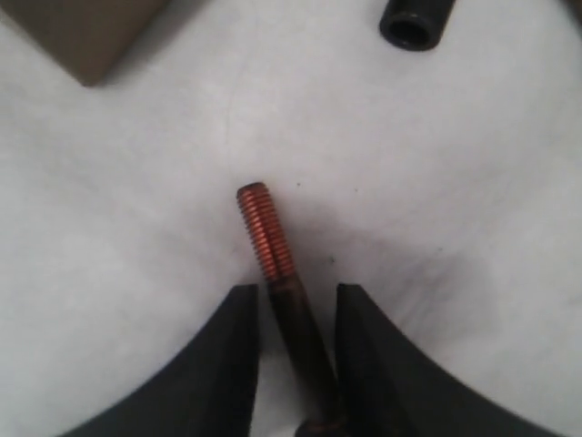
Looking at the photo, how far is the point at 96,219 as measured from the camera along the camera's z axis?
0.124 m

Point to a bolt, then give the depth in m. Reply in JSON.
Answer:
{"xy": [266, 233], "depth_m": 0.116}

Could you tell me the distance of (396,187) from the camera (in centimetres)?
13.3

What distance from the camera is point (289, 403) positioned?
124mm

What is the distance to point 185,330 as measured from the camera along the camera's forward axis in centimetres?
12.4

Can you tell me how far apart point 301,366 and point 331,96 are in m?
0.076

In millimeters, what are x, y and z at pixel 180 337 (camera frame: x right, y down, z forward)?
(-31, 38, 124)

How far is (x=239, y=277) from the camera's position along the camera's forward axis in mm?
127

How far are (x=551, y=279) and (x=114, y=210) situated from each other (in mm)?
129

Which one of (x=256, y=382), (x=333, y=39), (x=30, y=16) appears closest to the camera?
(x=30, y=16)

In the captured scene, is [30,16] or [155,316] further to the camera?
[155,316]

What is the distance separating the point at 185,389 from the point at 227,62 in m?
0.092

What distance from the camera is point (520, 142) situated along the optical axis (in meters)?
0.138

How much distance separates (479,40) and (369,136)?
46mm

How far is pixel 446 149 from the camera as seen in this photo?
0.444 feet

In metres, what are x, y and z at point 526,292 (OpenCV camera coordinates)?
(0.069, 0.028, 0.134)

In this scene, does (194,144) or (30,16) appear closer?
(30,16)

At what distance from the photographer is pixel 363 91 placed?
134 mm
